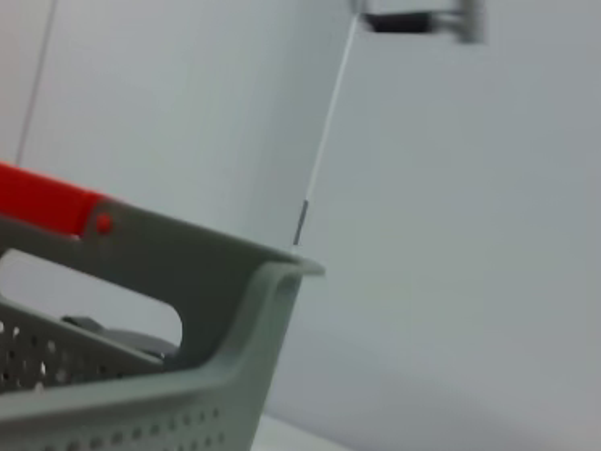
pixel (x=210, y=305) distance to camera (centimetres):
41.8
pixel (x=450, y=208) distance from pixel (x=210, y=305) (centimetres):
49.7
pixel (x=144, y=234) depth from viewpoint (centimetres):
43.8
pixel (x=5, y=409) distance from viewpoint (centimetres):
22.0
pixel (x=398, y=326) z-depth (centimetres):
89.2
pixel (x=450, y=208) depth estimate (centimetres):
88.2
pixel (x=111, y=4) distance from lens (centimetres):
61.4
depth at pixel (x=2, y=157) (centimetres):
56.4
